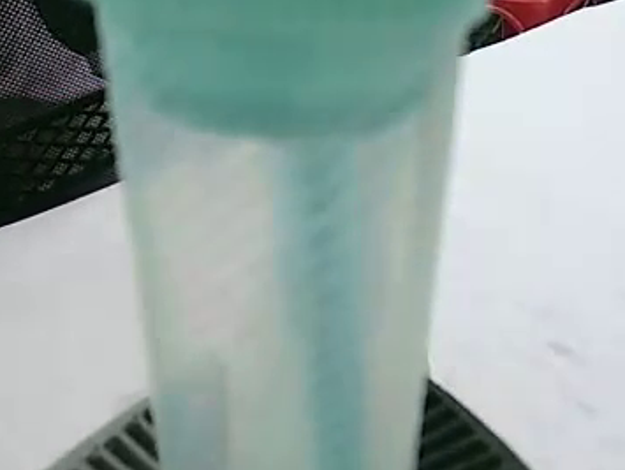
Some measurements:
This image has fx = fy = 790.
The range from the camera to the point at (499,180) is 41.8 cm.
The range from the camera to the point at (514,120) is 47.0 cm.
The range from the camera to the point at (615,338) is 31.0 cm.
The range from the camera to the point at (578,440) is 27.1 cm.
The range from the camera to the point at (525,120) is 46.9 cm.
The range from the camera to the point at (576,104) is 47.8 cm.
